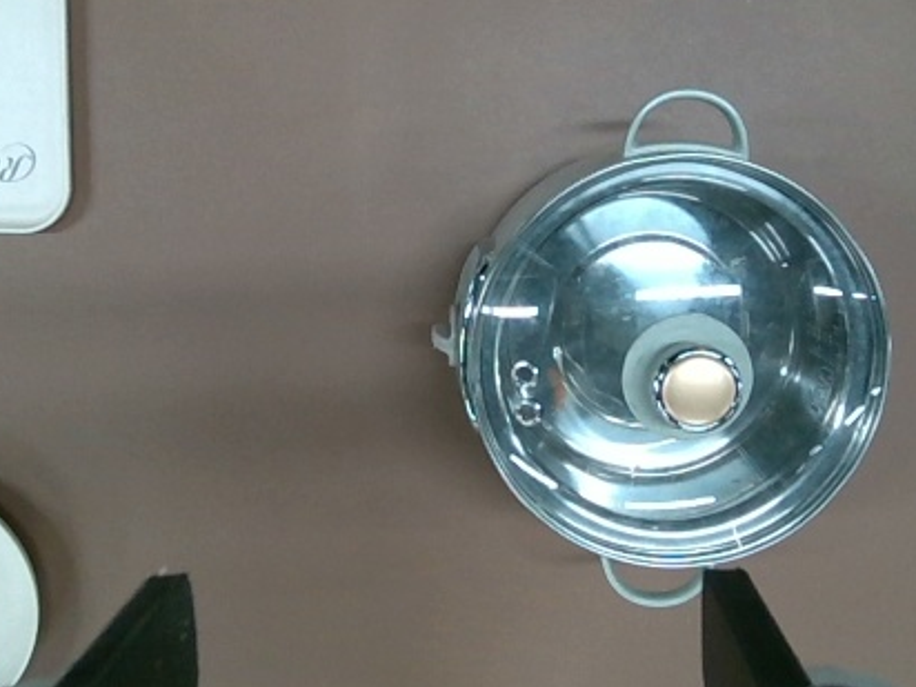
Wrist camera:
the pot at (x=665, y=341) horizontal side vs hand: right
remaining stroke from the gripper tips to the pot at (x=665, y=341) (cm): 29.6
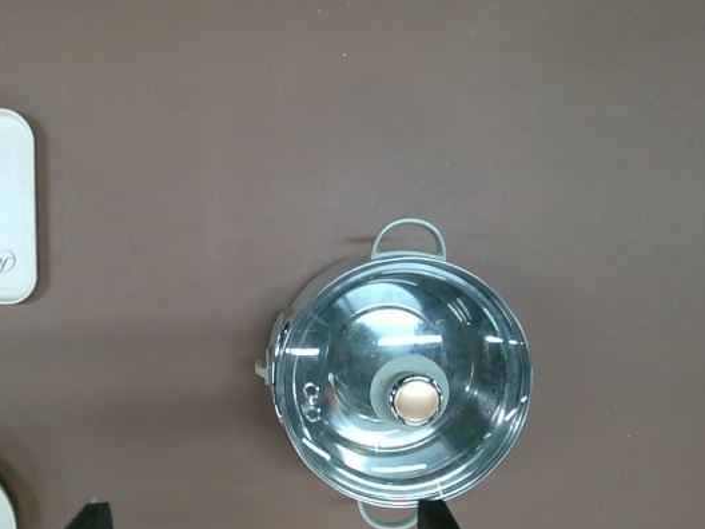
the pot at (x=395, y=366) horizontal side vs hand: right
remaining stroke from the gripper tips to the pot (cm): 29.5
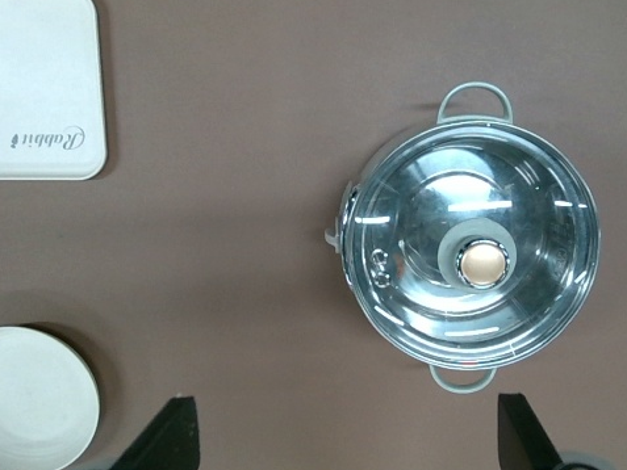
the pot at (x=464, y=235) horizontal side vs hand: right
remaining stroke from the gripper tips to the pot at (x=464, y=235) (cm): 28.7
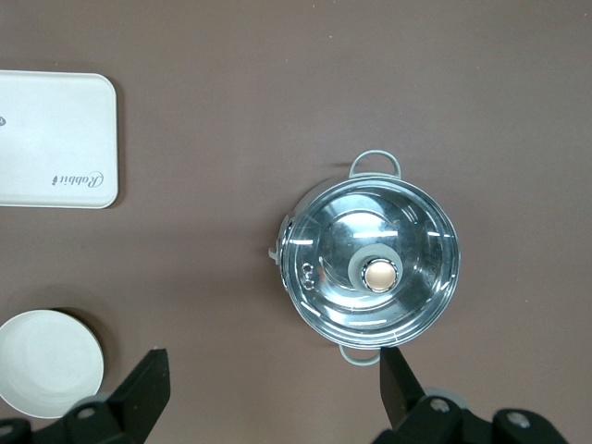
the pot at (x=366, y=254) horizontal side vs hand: right
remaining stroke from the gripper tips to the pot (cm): 29.4
